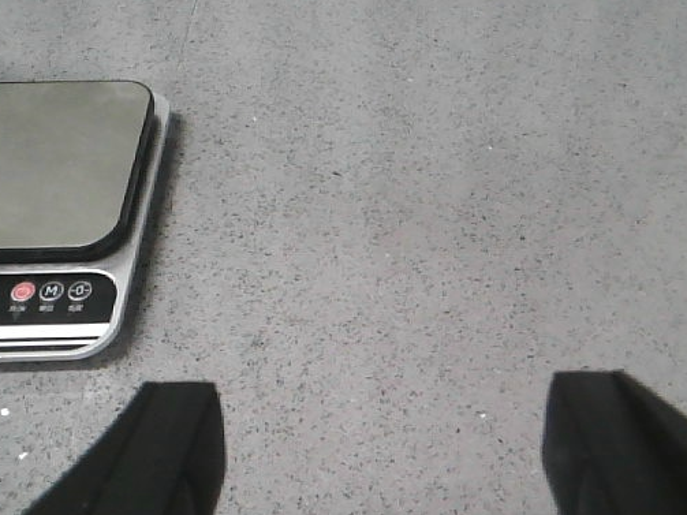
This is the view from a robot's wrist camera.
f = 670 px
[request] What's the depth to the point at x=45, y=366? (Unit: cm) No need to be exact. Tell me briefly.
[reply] Somewhere near 36cm.
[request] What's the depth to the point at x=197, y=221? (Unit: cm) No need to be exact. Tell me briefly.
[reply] Somewhere near 42cm.
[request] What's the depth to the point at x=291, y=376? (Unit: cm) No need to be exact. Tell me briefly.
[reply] Somewhere near 35cm.
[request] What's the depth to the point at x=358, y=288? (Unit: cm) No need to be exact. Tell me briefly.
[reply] Somewhere near 39cm.
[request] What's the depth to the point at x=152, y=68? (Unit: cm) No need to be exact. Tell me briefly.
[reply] Somewhere near 52cm.
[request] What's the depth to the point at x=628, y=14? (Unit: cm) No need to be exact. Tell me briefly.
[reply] Somewhere near 56cm.
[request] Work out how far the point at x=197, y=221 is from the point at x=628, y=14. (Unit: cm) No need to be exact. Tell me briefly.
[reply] Approximately 40cm.
